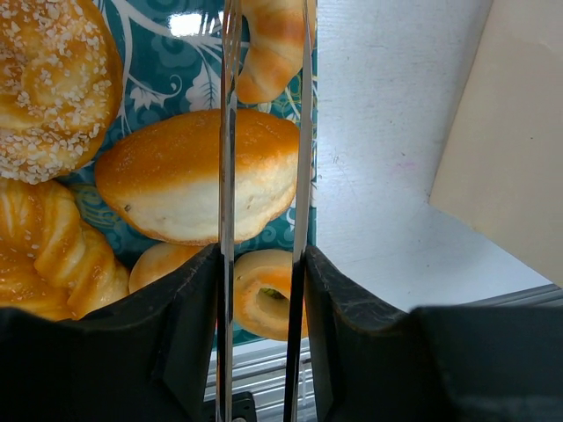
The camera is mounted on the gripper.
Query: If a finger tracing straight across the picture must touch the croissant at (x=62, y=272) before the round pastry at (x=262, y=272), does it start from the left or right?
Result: Left
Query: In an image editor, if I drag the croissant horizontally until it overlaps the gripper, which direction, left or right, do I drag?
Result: Right
